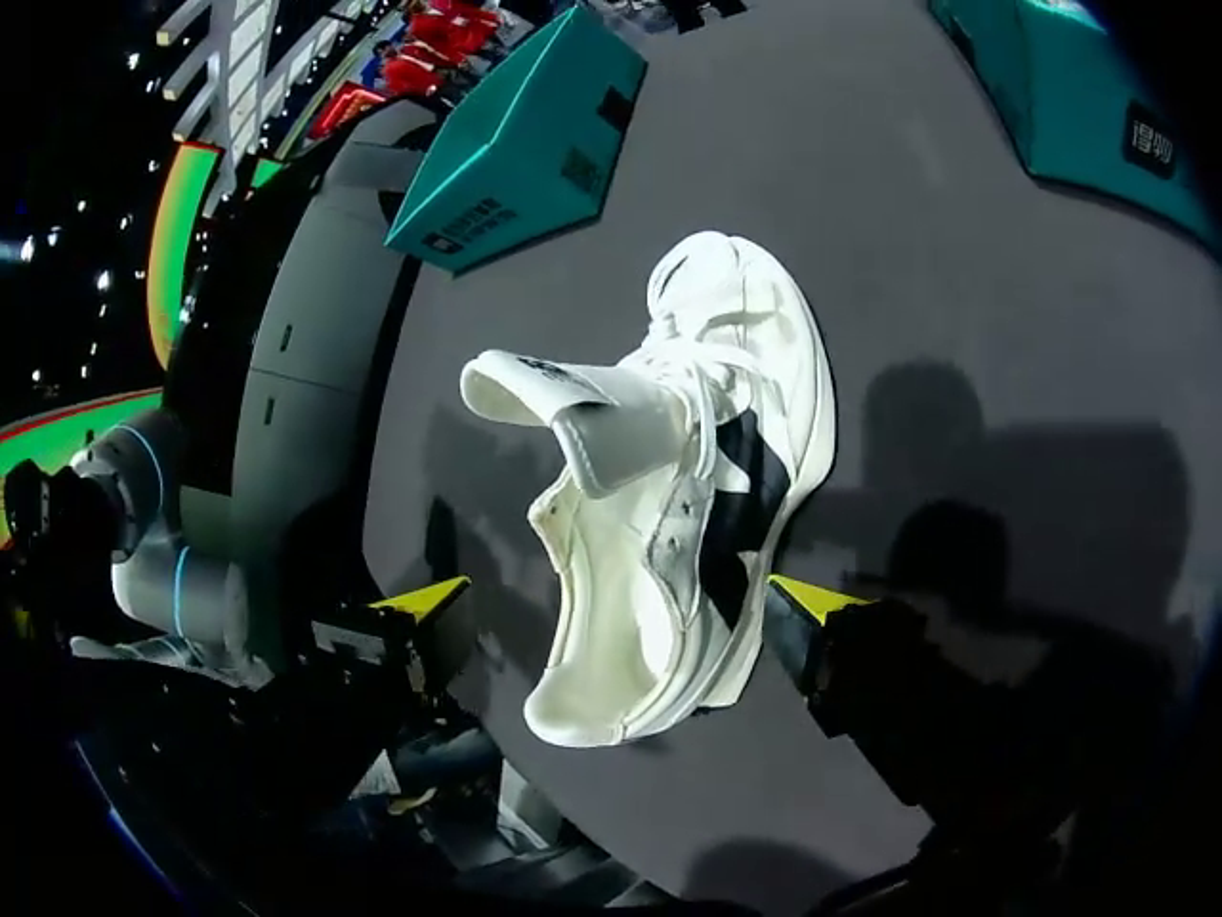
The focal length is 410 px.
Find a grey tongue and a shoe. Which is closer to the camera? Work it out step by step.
Grey tongue: pixel (617, 425), depth ≈ 11.9 cm
Shoe: pixel (697, 440), depth ≈ 15.5 cm
Depths: 11.9 < 15.5
Closer: grey tongue
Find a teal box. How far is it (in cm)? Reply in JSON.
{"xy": [520, 163], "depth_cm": 30.2}
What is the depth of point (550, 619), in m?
0.33
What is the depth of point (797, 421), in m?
0.18
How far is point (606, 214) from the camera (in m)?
0.37
